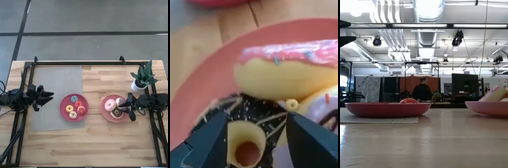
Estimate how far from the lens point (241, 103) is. 15.5 cm
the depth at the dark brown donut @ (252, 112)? 14.9 cm
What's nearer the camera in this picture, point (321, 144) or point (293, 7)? point (321, 144)
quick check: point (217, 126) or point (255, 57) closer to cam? point (217, 126)
